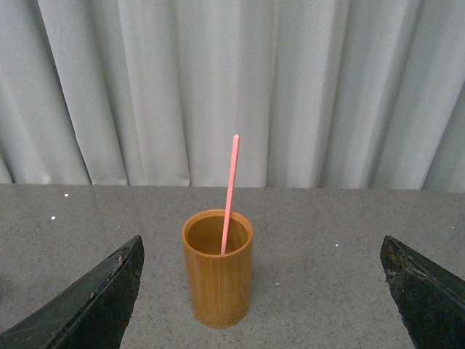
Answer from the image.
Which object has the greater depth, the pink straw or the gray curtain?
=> gray curtain
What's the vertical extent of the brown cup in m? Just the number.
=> 0.129
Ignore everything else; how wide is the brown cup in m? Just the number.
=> 0.077
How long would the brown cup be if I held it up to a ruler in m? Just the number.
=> 0.149
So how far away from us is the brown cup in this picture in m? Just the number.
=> 0.326
